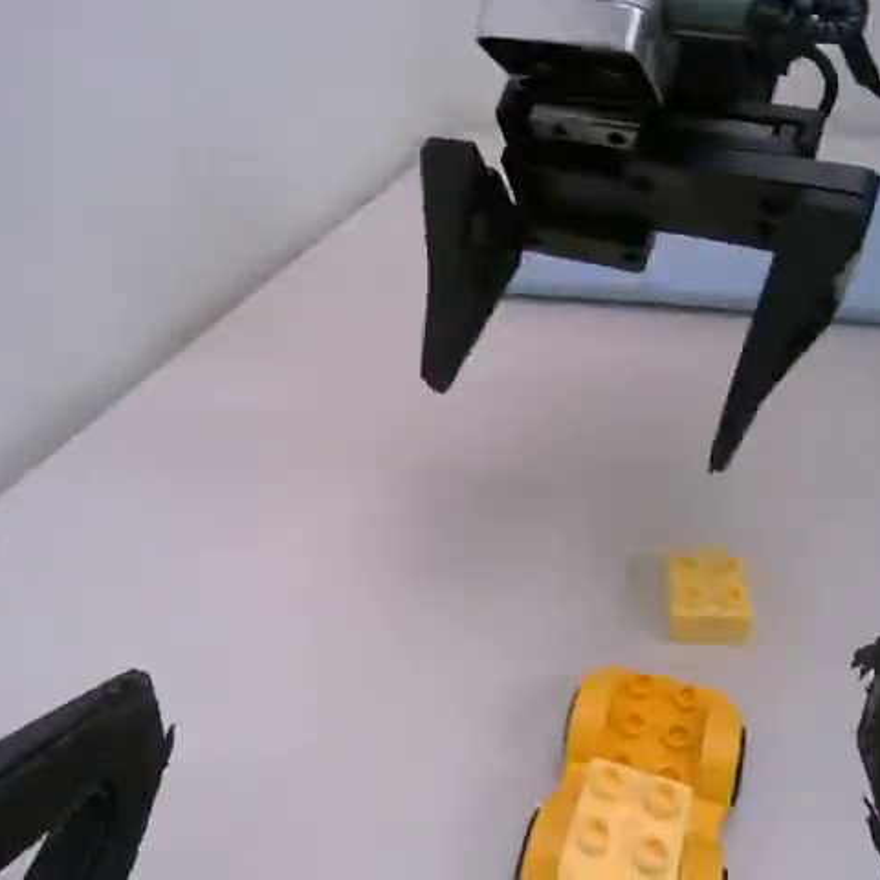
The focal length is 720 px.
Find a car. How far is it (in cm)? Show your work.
Pixel: (657, 721)
Endpoints: (560, 771), (736, 799)
Span in pixels = √((736 − 560)² + (799 − 771)²) = 178 px
Real span ≈ 5.6 cm
Depth = focal length × real span ÷ span in pixels = 720 × 5.6 ÷ 178 = 22.7 cm
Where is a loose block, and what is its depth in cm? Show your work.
Pixel: (712, 598)
Endpoints: (706, 548), (712, 643)
Span in pixels = √((712 − 706)² + (643 − 548)²) = 95 px
Real span ≈ 4.1 cm
Depth = focal length × real span ÷ span in pixels = 720 × 4.1 ÷ 95 = 31.1 cm
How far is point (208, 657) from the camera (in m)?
0.311
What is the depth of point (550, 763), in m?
0.262
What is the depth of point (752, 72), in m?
0.202
